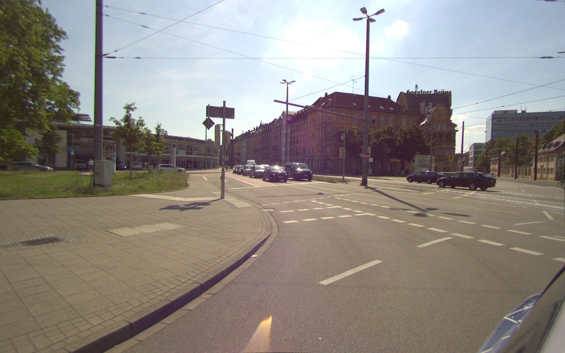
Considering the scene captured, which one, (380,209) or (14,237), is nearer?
(14,237)

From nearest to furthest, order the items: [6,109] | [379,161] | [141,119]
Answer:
[141,119]
[6,109]
[379,161]

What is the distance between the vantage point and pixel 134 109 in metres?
21.9

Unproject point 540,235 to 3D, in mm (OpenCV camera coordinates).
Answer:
(6063, 1389, 6764)

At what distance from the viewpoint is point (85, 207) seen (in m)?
9.15

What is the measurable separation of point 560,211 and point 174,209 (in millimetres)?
14320

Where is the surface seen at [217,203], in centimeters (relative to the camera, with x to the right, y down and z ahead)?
(-245, 118, 1166)

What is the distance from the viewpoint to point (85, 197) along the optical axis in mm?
11256

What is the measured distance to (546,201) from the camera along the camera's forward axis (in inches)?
578

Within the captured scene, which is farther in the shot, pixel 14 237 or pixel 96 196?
pixel 96 196

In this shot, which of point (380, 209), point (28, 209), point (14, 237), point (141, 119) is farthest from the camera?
point (141, 119)

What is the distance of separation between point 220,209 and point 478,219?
8210mm

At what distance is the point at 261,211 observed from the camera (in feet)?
33.9

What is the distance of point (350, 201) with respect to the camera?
13141 millimetres

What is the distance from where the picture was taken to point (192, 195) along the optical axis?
46.0ft

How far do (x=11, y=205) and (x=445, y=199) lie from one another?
55.9 ft

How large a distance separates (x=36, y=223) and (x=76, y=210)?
5.72ft

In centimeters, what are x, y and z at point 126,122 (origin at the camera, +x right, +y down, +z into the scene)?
(-1110, -356, 2124)

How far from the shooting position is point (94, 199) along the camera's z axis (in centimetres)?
1098

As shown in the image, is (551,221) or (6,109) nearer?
(551,221)

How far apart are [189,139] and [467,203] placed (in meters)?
62.7

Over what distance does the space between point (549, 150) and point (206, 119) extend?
101 metres

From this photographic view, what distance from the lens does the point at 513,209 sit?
1138 cm
